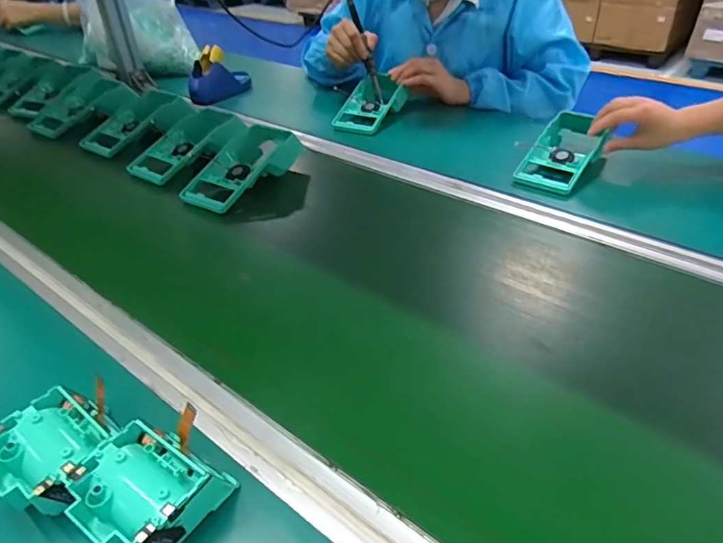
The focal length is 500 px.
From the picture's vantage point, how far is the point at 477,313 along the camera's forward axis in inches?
32.15

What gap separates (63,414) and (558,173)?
645mm

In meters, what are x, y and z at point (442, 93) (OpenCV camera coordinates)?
(0.150, -0.330, 0.935)

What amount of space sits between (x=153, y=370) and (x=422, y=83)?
2.326ft

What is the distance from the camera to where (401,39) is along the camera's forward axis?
1.013 meters

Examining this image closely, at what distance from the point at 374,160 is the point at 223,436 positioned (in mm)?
484

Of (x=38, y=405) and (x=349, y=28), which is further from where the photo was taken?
(x=349, y=28)

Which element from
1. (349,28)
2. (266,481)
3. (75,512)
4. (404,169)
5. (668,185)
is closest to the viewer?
(75,512)

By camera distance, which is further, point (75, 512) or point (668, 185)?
point (668, 185)

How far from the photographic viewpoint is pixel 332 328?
0.805 meters

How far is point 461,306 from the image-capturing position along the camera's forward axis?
2.678ft

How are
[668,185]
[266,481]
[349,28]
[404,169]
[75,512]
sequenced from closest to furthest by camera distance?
[75,512]
[266,481]
[404,169]
[668,185]
[349,28]

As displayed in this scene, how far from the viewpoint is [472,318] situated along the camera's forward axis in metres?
0.820

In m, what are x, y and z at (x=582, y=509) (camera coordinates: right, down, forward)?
(0.332, 0.358, 0.744)

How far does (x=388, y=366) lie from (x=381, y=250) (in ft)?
0.619

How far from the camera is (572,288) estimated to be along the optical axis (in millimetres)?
796

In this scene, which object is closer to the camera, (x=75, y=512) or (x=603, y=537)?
(x=75, y=512)

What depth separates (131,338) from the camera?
45.7 cm

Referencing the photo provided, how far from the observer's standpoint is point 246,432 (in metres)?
0.377

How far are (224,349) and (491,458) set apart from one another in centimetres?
45.7

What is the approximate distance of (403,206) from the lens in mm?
778

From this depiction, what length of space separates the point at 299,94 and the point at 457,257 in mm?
703

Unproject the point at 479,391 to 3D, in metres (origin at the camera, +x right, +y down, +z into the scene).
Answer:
(0.194, 0.197, 0.821)
